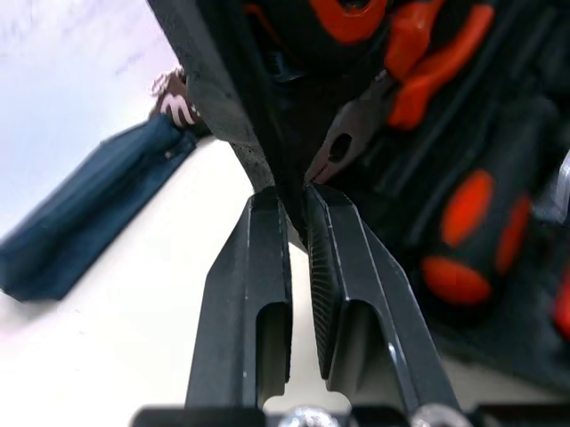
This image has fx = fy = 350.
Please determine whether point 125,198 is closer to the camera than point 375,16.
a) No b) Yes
a
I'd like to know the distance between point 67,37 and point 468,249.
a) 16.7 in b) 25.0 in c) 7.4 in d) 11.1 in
b
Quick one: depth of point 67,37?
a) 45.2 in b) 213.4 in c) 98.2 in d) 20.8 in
d
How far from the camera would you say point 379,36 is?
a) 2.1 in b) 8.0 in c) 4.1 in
c
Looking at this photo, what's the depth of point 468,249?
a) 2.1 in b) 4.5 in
b
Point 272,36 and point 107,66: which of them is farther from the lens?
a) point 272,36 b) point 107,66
b
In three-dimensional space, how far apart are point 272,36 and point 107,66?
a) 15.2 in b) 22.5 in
b
